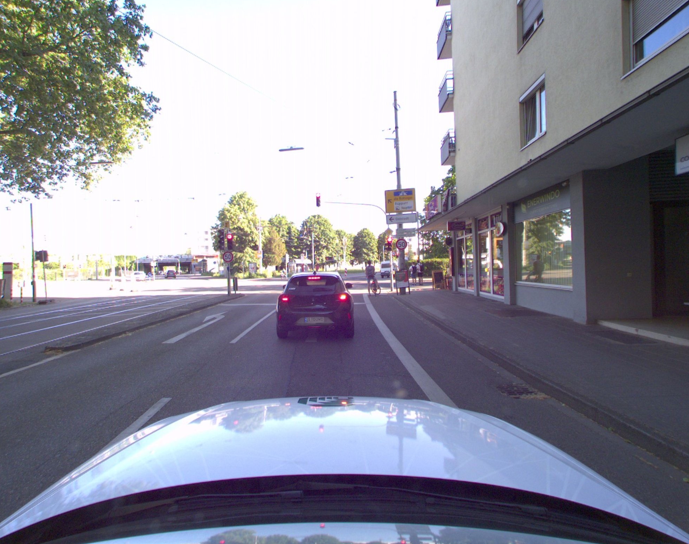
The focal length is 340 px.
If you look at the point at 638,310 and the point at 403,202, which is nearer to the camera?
the point at 638,310

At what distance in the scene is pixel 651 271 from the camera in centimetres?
764

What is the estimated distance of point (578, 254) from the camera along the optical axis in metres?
7.59

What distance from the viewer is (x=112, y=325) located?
819 centimetres

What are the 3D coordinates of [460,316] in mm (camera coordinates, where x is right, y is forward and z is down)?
(3010, 9158, 1145)

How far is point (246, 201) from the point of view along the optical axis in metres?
57.8

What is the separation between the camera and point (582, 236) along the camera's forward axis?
7.47 m

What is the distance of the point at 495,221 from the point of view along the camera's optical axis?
12199 mm

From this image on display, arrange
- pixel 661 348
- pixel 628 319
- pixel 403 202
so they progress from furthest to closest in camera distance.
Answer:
1. pixel 403 202
2. pixel 628 319
3. pixel 661 348

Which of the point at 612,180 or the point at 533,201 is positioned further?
the point at 533,201

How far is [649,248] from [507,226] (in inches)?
148

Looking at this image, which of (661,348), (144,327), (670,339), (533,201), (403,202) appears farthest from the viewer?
(403,202)

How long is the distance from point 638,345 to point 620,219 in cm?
309

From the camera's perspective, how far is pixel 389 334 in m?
7.65

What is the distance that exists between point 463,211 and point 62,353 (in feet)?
39.7

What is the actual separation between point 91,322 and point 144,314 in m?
1.79

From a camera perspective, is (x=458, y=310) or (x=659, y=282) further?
(x=458, y=310)

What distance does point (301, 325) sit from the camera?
6948 millimetres

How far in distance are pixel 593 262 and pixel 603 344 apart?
239 cm

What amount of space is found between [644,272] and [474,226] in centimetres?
693

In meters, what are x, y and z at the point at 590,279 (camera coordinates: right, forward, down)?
(5.06, 7.43, 0.15)

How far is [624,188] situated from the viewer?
290 inches

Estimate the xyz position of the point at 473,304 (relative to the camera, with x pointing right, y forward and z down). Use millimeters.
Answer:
(4146, 11412, 1029)
